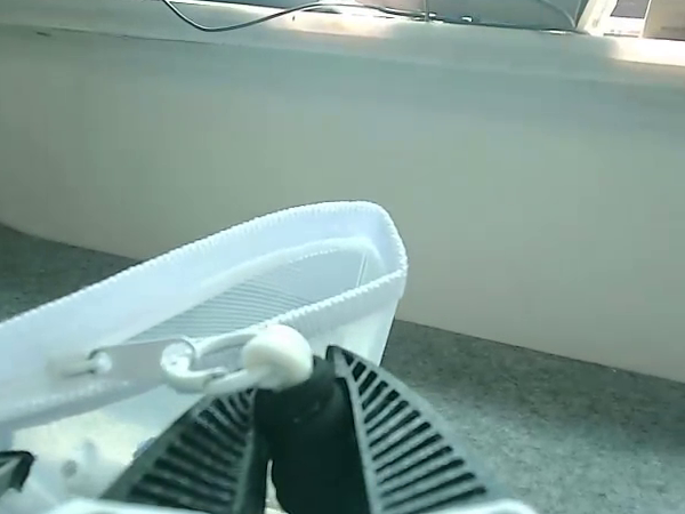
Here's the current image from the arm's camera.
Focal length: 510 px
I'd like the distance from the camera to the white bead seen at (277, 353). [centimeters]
10.3 centimetres

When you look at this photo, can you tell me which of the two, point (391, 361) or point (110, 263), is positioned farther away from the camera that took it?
Point (110, 263)

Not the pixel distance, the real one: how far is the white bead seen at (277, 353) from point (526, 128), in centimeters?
36.6 centimetres

